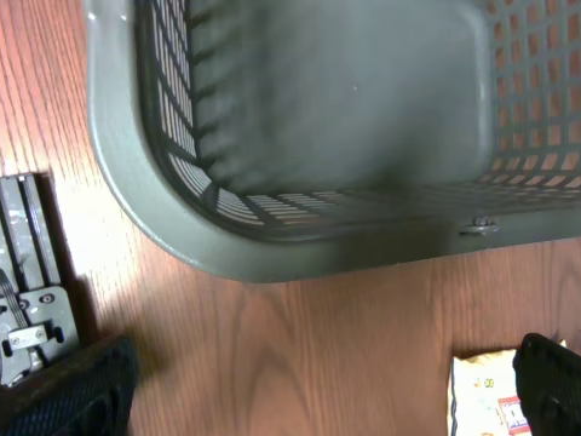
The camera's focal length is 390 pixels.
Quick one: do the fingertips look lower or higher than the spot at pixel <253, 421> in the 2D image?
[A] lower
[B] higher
B
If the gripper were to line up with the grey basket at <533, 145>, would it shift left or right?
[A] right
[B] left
A
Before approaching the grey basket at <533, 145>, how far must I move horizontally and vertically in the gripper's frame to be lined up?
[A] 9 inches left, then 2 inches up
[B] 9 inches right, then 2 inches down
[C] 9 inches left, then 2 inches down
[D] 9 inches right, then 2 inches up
B
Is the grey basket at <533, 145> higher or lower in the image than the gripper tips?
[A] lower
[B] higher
B
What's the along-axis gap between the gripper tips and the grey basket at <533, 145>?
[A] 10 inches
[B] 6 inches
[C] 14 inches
C
